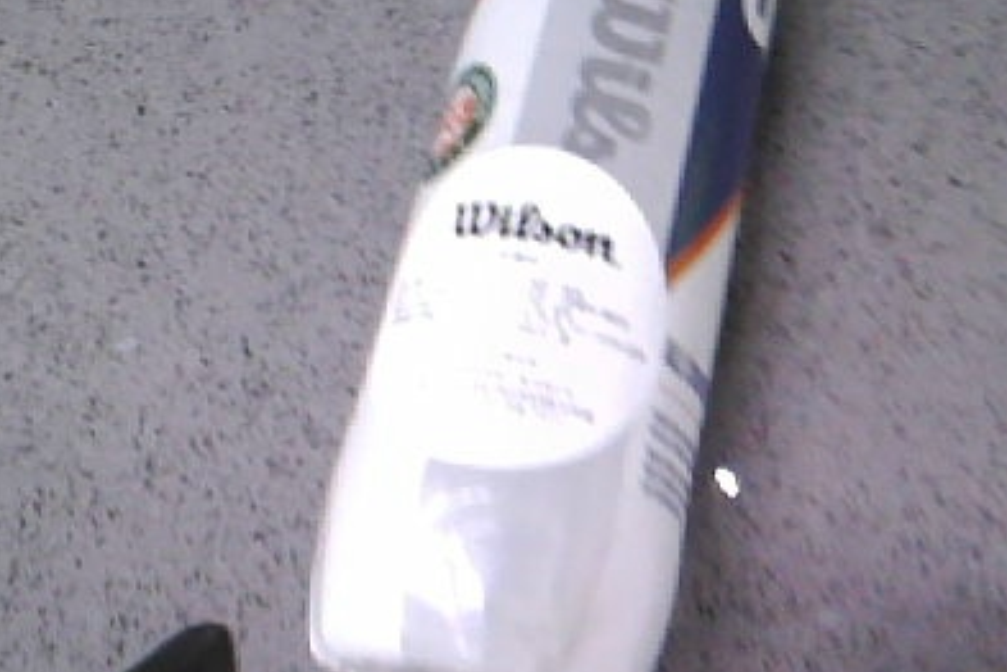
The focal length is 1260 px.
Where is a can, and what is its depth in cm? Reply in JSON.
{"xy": [516, 468], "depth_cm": 23.8}
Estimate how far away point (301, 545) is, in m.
0.31
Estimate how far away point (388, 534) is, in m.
0.23
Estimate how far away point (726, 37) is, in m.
0.29
